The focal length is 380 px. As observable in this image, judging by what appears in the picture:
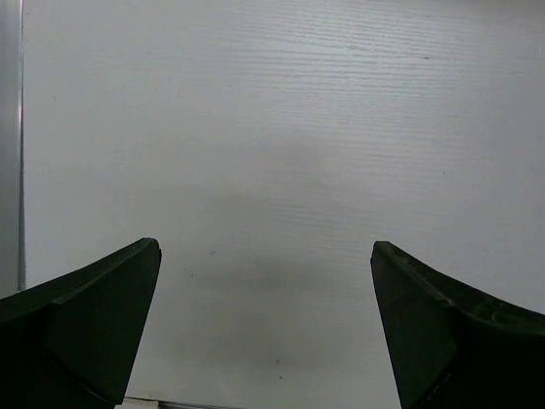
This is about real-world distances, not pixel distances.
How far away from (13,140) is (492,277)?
403 mm

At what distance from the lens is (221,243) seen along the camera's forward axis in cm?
30.4

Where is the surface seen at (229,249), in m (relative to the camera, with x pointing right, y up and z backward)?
(-0.034, -0.036, -0.305)

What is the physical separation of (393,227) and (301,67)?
140 millimetres

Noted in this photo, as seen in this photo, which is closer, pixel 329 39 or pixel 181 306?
pixel 329 39

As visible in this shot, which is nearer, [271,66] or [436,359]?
[436,359]

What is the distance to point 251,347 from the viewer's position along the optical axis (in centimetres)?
31.4

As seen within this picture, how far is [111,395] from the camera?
0.110 metres

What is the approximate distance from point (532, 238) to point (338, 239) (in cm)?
15.0

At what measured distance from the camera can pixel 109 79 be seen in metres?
0.293

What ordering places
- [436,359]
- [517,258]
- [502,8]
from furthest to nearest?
[517,258], [502,8], [436,359]

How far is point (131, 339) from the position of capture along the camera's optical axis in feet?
0.408

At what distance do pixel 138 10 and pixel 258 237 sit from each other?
0.636 feet

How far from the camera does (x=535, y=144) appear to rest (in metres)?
0.283

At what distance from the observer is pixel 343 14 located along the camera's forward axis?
0.278 meters

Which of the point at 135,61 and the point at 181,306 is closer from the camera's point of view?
the point at 135,61

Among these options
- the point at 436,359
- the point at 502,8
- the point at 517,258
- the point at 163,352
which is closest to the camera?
the point at 436,359

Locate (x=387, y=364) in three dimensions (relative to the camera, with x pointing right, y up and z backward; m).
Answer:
(0.094, -0.131, -0.310)

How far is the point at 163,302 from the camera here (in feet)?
1.027

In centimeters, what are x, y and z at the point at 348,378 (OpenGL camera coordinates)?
(6.3, -14.3, -31.4)

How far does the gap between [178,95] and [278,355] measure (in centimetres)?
22.2

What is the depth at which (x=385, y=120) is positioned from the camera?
0.286 meters

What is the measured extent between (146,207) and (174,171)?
0.037m
